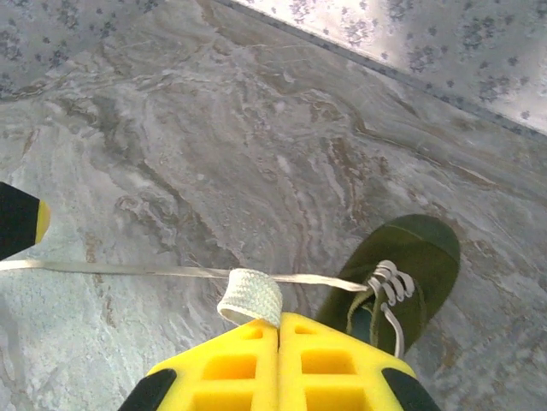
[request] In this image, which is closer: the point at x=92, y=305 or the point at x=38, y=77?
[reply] the point at x=92, y=305
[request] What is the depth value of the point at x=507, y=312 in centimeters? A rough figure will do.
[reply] 36cm
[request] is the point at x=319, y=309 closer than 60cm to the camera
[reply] yes
